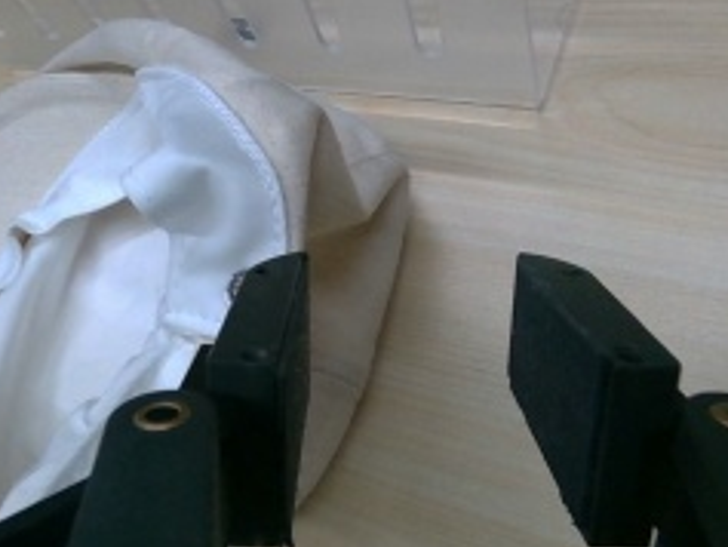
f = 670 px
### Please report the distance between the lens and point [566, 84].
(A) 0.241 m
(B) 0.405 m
A

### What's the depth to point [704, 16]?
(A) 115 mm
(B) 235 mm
B

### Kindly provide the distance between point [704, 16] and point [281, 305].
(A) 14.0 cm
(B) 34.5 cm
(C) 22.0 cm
C

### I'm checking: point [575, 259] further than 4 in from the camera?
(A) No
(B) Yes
B

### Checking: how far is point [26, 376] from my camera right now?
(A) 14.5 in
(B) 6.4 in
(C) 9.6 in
C

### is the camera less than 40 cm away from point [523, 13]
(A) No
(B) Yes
B

